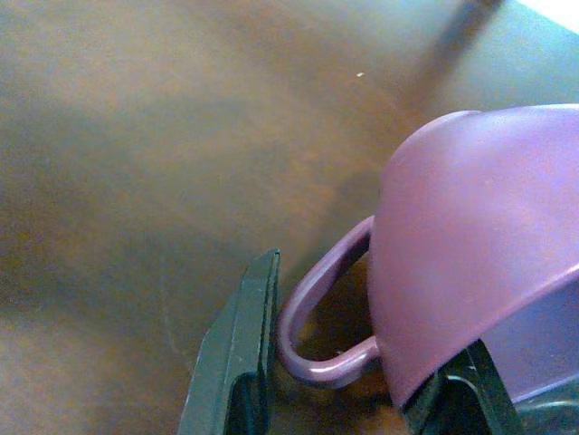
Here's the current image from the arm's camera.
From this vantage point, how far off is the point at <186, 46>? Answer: 189 mm
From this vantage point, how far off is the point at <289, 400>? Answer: 94 mm
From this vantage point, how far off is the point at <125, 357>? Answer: 93 mm
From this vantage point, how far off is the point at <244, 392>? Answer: 66 mm
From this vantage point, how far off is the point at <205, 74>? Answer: 178 mm
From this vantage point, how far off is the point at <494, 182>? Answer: 67 mm
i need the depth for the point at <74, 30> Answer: 172 mm
